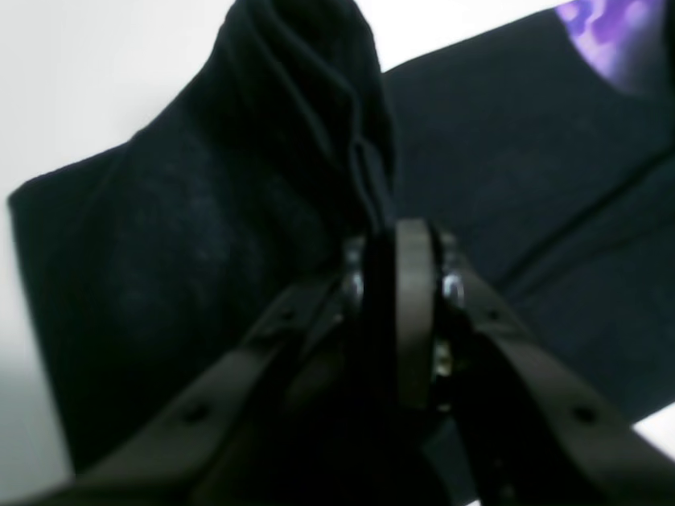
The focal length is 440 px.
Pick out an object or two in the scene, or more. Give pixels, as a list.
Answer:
- T-shirt (305, 64)

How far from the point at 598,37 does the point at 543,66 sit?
0.030m

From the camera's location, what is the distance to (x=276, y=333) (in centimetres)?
8.1

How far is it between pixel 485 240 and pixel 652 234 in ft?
0.249

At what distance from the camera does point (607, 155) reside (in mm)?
180

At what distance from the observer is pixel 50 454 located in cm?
18.5

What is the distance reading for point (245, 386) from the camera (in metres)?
0.069

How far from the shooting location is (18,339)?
19.4cm

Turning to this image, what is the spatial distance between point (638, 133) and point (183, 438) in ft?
0.694

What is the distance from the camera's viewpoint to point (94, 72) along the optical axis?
0.208 meters

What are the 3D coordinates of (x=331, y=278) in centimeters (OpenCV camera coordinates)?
(-0.1, 0.6, 9.8)

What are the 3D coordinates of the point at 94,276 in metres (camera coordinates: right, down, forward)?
(-0.079, 0.008, 0.156)

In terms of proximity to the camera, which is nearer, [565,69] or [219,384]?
[219,384]

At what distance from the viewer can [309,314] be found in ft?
0.282

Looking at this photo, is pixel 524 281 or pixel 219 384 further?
pixel 524 281

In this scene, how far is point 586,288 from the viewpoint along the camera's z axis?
0.570 ft

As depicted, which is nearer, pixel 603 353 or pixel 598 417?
pixel 598 417

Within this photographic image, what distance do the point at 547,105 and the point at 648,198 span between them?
0.194 feet
